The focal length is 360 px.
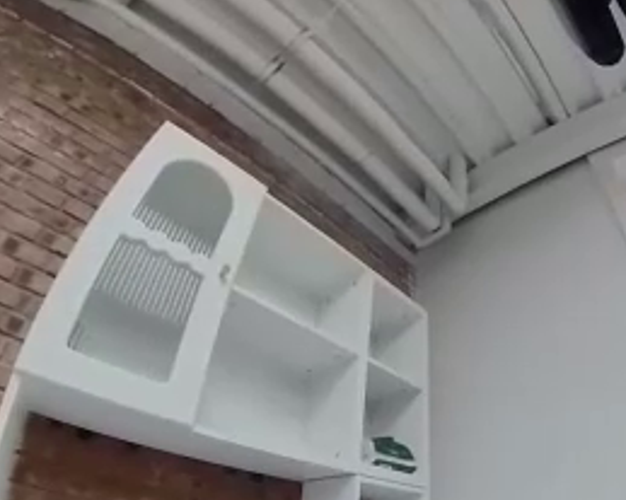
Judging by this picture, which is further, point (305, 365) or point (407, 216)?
point (407, 216)

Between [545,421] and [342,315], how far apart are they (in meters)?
0.79

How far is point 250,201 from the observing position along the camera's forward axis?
1.00 meters

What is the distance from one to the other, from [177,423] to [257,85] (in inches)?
53.92

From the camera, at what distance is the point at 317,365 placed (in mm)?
1056

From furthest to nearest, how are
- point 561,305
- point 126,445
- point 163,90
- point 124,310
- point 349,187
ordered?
point 349,187
point 163,90
point 561,305
point 126,445
point 124,310

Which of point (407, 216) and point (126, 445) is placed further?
point (407, 216)

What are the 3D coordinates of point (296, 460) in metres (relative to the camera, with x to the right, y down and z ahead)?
(-0.056, 0.443, 0.708)

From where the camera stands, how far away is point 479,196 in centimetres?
185.9

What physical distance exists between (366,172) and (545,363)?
3.798 feet

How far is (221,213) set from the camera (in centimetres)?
95.3

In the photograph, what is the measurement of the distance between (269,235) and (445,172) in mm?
1241

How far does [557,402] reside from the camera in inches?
37.75

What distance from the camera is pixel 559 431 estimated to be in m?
0.89

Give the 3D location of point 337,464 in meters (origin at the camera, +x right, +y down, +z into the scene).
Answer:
(0.036, 0.485, 0.739)

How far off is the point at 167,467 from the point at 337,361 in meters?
0.54

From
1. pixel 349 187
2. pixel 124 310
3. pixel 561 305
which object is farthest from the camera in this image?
pixel 349 187

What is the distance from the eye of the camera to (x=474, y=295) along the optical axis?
1.57 m

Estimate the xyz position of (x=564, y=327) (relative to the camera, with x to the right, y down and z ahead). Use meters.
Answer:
(0.912, 0.232, 1.118)

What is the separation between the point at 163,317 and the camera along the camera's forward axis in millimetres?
708

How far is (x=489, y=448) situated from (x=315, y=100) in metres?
1.53

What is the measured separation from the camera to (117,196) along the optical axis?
2.543 feet

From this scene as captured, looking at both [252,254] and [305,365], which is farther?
[252,254]
